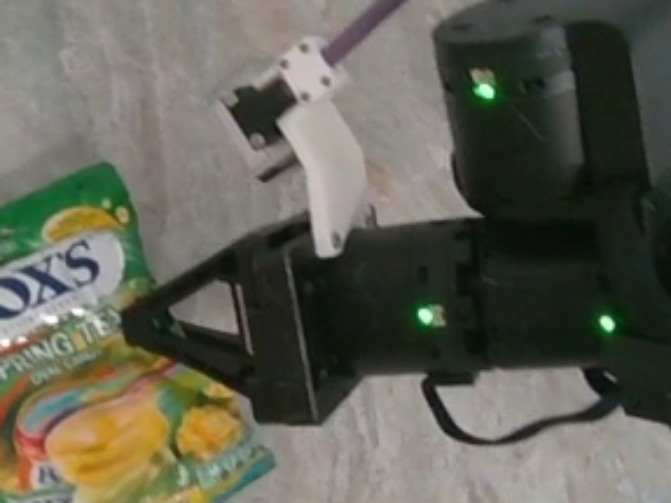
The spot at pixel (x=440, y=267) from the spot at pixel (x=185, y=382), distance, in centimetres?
13.1
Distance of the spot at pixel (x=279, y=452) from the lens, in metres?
0.437
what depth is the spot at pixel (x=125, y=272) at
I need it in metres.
0.398
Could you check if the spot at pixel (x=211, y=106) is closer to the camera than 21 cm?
Nope
